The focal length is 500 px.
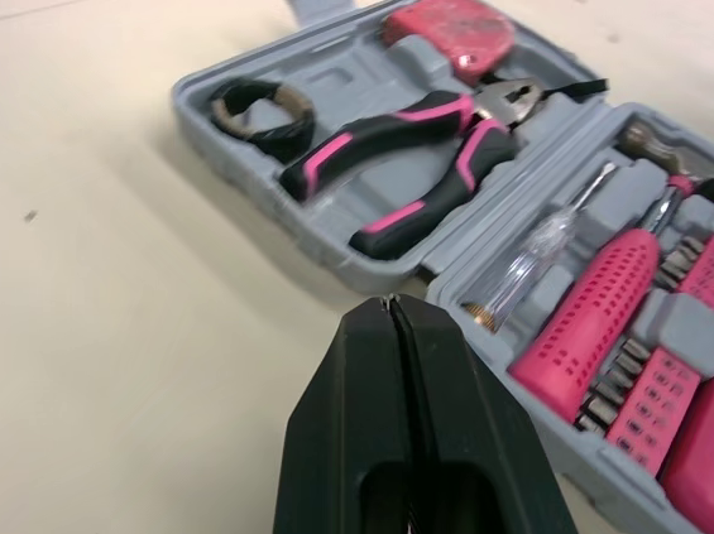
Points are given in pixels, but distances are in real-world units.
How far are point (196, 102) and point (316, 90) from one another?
5.4cm

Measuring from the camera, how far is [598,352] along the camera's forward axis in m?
0.158

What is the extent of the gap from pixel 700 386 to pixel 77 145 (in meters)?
0.238

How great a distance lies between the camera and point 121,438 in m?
0.130

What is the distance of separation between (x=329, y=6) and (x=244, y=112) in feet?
0.267

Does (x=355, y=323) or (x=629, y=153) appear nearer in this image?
(x=355, y=323)

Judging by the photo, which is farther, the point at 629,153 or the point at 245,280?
the point at 629,153

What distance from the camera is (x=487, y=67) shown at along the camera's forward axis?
25.0cm

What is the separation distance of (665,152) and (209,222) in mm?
217

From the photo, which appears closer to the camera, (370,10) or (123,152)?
(123,152)

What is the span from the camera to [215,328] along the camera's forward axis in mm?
152

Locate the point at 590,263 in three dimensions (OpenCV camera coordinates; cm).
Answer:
(9.0, -0.1, 19.1)

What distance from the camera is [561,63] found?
0.272m

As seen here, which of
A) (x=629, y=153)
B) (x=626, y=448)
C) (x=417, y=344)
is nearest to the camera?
(x=417, y=344)

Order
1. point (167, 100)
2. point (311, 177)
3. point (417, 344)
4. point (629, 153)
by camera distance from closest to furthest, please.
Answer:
point (417, 344), point (311, 177), point (167, 100), point (629, 153)

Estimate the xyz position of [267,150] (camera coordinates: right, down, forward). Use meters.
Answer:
(-0.034, -0.044, 0.190)

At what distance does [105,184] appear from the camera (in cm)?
17.8

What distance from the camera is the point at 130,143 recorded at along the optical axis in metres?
0.192

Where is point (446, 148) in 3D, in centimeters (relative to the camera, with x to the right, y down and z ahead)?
(3.9, -5.1, 21.6)

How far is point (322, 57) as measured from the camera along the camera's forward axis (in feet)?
0.764

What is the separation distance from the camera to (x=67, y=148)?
0.606 feet

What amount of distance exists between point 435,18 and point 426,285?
6.49 inches

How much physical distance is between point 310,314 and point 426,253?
44 millimetres
